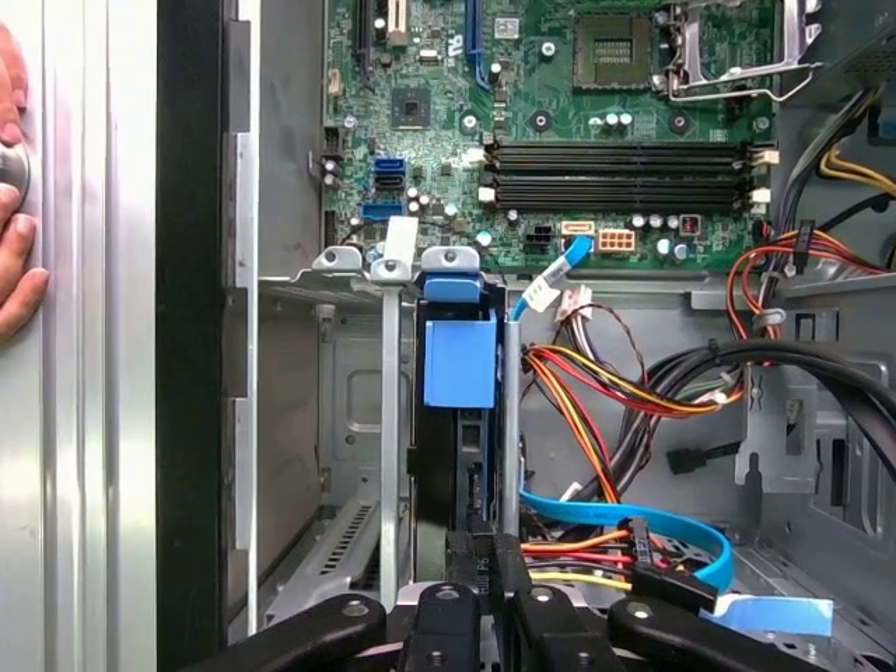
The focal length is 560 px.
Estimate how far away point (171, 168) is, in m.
0.152
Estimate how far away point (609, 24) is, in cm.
29.7
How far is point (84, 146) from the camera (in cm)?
33.2
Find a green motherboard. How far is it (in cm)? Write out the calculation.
Position in the image: (422, 101)
Edges: (325, 135), (770, 135)
Apparent size = 770 - 325 = 445 px
Physical size ~ 24.0 cm
Distance from the camera = focal length * physical size / apparent size = 560 * 24.0 / 445 = 30.2 cm
